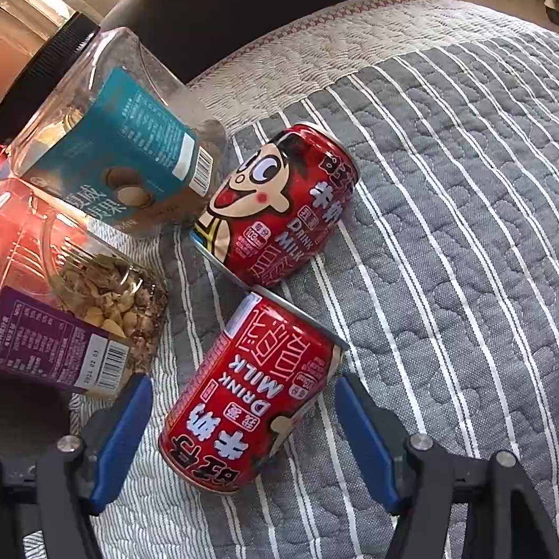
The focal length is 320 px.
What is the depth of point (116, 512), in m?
0.177
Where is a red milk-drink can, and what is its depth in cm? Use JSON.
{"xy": [256, 402], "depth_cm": 11.4}
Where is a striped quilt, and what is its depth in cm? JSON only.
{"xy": [491, 188], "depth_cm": 13.1}
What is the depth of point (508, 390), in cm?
10.4
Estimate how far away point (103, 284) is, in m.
0.173
